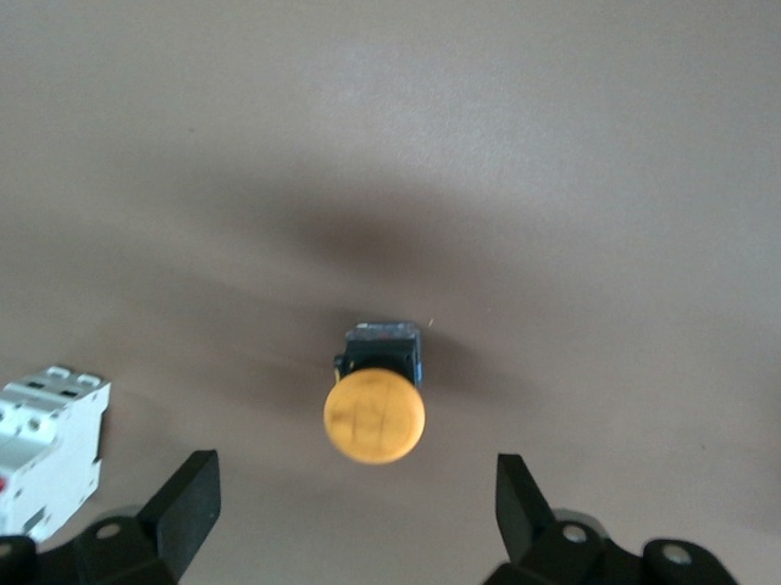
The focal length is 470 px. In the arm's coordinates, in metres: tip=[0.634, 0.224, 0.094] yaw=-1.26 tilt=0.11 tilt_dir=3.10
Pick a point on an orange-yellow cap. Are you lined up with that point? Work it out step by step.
Orange-yellow cap: pixel (376, 417)
Going straight down, the gripper lands at: (366, 439)
Error right in the image ~ 0.004 m
Error up in the image ~ 0.008 m
Image right, in the arm's axes = (cos(yaw), sin(yaw)) = (cos(-1.26), sin(-1.26)) = (0.306, -0.952)
Image up, in the arm's axes = (-sin(yaw), cos(yaw)) = (0.952, 0.306)
Move = error right * image right + error up * image up = 0.004 * (0.306, -0.952) + 0.008 * (0.952, 0.306) = (0.009, -0.001) m
Target = tip + move = (0.634, 0.224) + (0.009, -0.001) = (0.643, 0.223) m
Length of the move = sqrt(0.009**2 + (-0.001)**2) = 0.009 m
Lined up (within 0.02 m)? 0.009 < 0.02, so yes
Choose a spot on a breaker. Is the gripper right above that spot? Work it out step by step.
Breaker: pixel (42, 447)
Going straight down, the gripper lands at: (366, 439)
Error right in the image ~ -0.158 m
Error up in the image ~ -0.024 m
Image right, in the arm's axes = (cos(yaw), sin(yaw)) = (cos(-1.26), sin(-1.26)) = (0.306, -0.952)
Image up, in the arm's axes = (-sin(yaw), cos(yaw)) = (0.952, 0.306)
Move = error right * image right + error up * image up = -0.158 * (0.306, -0.952) + (-0.024) * (0.952, 0.306) = (-0.071, 0.143) m
Target = tip + move = (0.634, 0.224) + (-0.071, 0.143) = (0.563, 0.367) m
Length of the move = sqrt((-0.071)**2 + 0.143**2) = 0.160 m
Lined up (within 0.02 m)? 0.160 >= 0.02, so no
